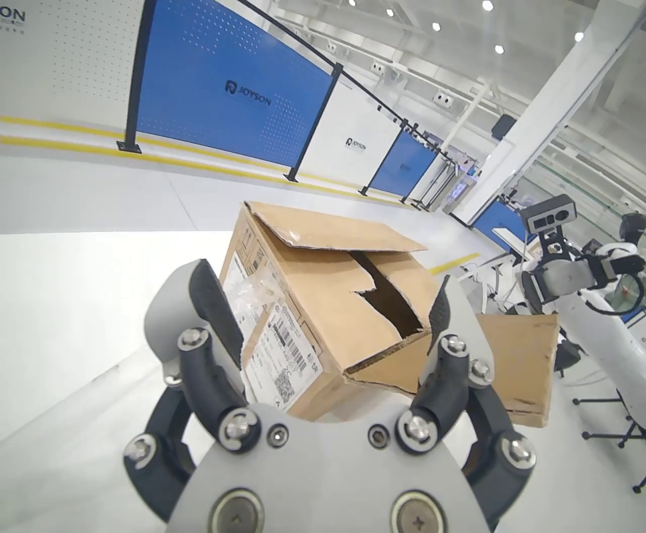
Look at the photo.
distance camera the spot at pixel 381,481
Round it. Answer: 2 in
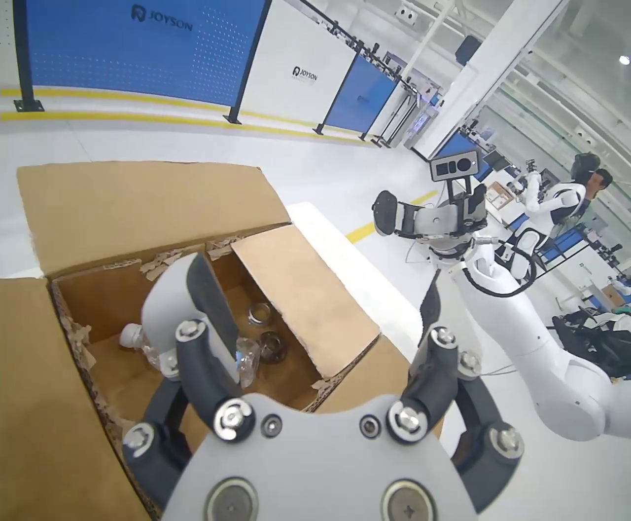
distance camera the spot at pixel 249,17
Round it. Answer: 65 in
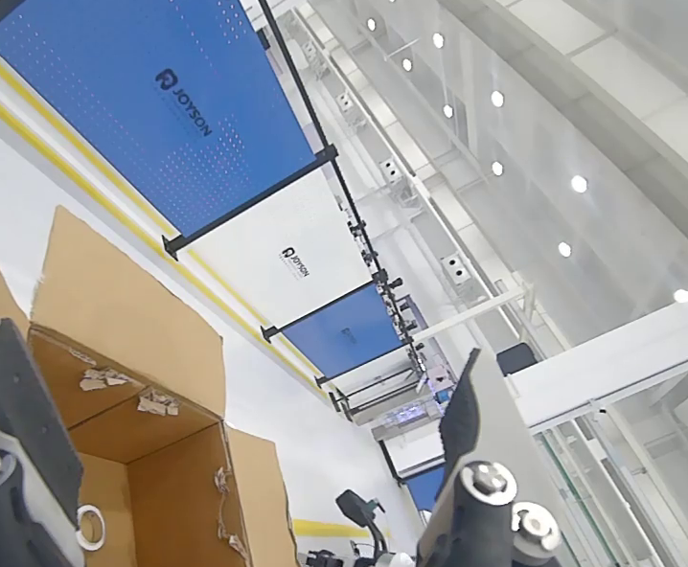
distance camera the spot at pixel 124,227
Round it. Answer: 91 in
